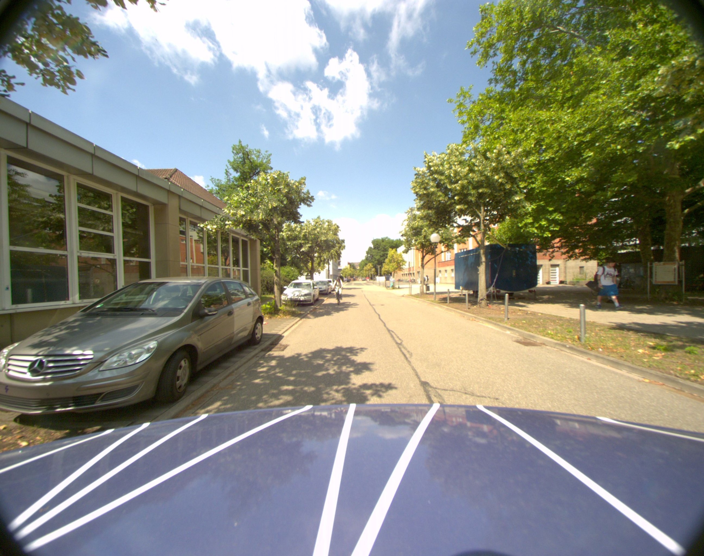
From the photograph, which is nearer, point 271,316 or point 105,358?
point 105,358

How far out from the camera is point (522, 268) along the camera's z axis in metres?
13.0

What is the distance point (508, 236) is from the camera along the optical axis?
1762 centimetres

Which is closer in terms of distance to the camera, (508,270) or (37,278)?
(37,278)

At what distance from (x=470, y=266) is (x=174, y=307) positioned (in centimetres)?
1492

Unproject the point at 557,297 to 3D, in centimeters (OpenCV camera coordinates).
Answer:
(1140, 94, 1380)

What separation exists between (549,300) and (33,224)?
97.1 feet

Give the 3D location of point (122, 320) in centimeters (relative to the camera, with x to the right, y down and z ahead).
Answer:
(-331, 57, 354)

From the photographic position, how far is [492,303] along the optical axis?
41.2 ft

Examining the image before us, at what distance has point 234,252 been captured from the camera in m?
16.0

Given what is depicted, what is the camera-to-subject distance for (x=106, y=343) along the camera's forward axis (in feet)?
9.46

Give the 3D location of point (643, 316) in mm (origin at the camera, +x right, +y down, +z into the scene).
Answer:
(9095, 1107, 7756)

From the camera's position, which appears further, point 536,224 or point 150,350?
point 536,224

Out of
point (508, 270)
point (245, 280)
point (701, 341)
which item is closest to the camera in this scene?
point (701, 341)

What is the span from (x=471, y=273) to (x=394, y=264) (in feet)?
58.7

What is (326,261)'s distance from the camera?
1304 inches

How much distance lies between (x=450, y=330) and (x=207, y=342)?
21.2ft

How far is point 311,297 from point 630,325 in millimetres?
12212

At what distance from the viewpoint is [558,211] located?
9.48 metres

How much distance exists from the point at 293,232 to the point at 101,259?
481 inches

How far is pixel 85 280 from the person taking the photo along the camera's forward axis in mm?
7228

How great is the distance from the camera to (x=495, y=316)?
30.2 ft

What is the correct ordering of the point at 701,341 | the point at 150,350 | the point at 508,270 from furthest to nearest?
1. the point at 508,270
2. the point at 701,341
3. the point at 150,350
